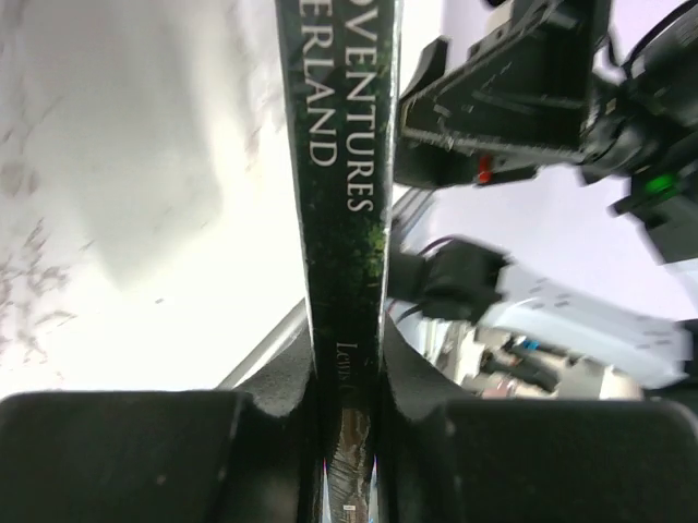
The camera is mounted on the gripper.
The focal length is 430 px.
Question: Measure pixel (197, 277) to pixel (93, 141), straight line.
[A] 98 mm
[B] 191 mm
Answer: [A]

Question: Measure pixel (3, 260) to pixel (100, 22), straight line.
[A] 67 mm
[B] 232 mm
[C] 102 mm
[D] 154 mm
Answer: [C]

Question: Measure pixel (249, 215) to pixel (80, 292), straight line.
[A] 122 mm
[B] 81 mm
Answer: [A]

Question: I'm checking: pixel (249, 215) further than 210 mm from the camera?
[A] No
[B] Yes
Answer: [B]

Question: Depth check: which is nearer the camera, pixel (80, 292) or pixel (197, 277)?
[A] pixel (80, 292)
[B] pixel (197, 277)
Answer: [A]

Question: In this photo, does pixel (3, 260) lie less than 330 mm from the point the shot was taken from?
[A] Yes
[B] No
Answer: [A]

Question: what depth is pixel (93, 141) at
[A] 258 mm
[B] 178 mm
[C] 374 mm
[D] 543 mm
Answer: [B]

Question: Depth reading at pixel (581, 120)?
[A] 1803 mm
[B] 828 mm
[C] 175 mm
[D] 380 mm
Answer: [C]

